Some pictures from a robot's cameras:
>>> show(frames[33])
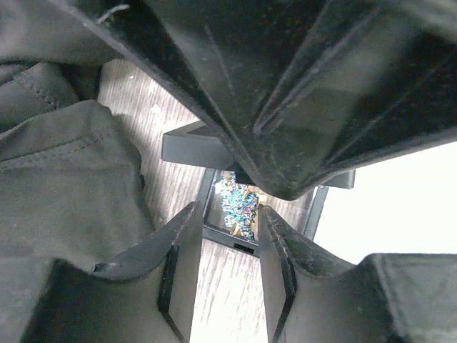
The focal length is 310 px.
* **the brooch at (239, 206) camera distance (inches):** 7.2
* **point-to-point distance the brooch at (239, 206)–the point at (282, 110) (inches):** 4.9
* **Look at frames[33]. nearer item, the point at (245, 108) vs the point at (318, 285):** point at (318, 285)
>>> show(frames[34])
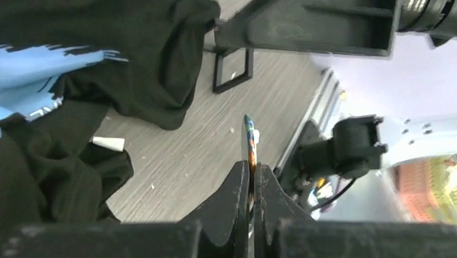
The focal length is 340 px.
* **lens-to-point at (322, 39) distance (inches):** 7.2
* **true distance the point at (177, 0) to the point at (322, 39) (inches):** 13.0
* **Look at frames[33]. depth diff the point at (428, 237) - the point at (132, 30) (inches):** 4.2
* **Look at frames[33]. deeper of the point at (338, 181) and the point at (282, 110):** point at (338, 181)
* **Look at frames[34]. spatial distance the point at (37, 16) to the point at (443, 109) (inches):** 30.7
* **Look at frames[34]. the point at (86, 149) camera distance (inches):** 11.3
